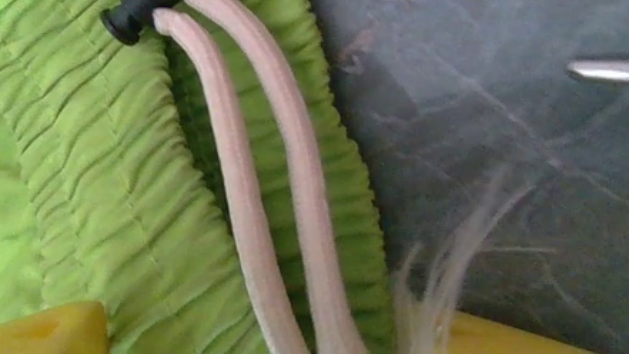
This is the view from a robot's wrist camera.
Operator: Please state the horizontal and vertical adjustment that aligns the gripper's axis with the gathered waistband @ column 91, row 152. I need it in m.
Robot: left 0.029 m / up 0.021 m
Operator: How far ahead of the fingertips is the gathered waistband @ column 91, row 152, measured along the gripper's pointing direction, in m?
Robot: 0.023 m
